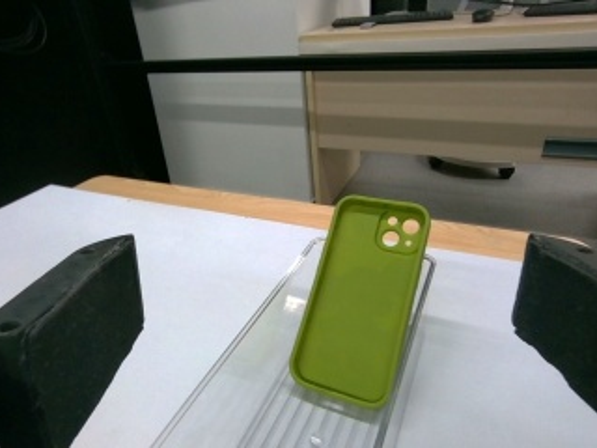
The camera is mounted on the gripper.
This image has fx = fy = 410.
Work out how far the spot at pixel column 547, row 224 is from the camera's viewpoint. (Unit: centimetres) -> 158.7 centimetres
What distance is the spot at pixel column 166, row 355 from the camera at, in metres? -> 0.336 metres
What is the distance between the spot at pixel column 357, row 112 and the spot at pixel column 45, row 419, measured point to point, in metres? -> 1.511 metres
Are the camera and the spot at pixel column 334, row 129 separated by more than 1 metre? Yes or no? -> Yes
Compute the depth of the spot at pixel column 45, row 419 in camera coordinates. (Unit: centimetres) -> 6.1 centimetres
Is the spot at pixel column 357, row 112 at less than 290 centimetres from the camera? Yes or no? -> Yes
